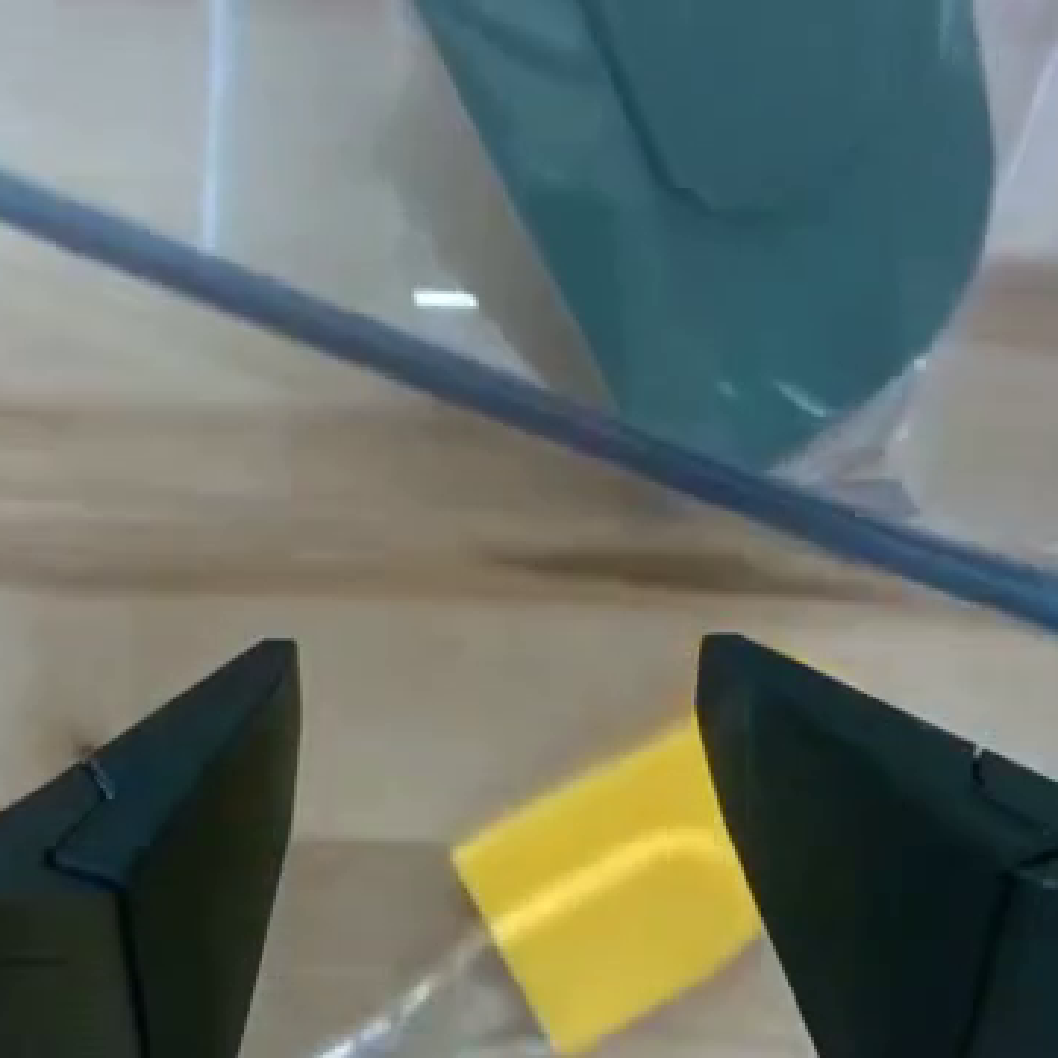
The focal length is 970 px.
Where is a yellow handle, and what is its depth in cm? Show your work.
Location: (609, 865)
Opposite edges: (566, 783), (677, 993)
Span in pixels = √((677 - 566)² + (993 - 783)²) = 238 px
Real span ≈ 3.4 cm
Distance = focal length · real span / span in pixels = 970 · 3.4 / 238 = 13.9 cm
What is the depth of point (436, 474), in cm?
13.3
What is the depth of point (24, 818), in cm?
6.6
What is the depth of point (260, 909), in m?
0.088
